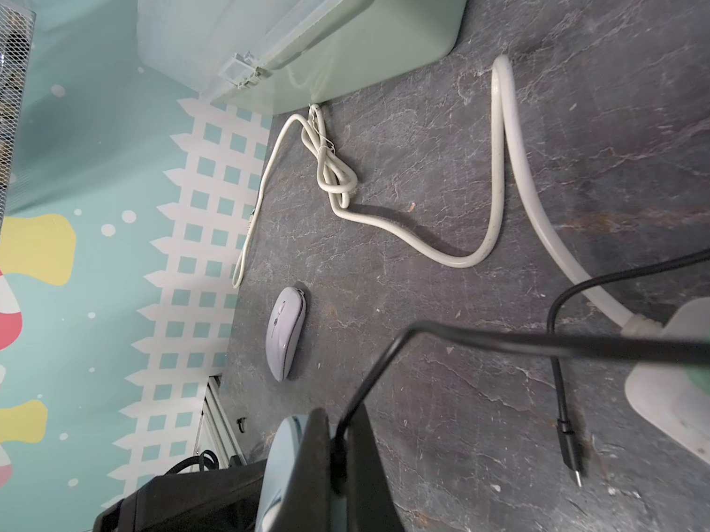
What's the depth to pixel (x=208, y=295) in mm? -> ~621 mm.
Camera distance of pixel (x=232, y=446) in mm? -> ~505 mm.
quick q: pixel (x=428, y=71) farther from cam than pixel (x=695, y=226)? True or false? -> True.
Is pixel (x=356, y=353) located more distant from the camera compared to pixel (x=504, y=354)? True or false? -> True.
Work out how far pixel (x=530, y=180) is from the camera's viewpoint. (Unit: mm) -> ~175 mm.
